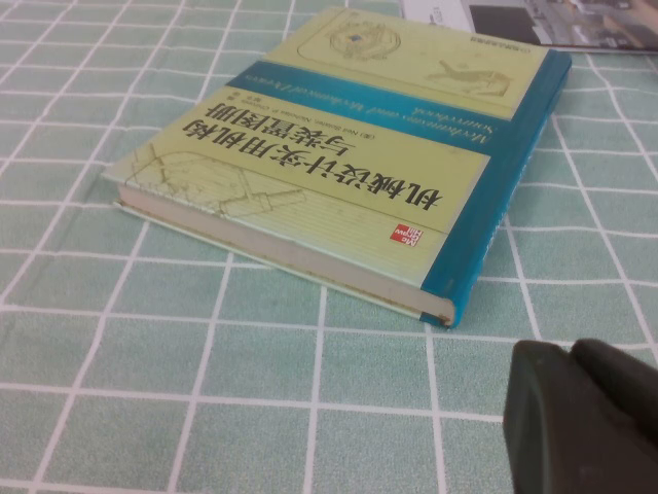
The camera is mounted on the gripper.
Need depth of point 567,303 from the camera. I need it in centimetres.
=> Approx. 29.8cm
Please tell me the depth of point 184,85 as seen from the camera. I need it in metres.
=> Approx. 0.454m
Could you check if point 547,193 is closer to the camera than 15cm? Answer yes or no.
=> No
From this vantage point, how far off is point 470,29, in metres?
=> Approx. 0.528m
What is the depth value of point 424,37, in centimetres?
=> Approx. 46.6cm
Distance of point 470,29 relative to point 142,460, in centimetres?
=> Approx. 44.0cm
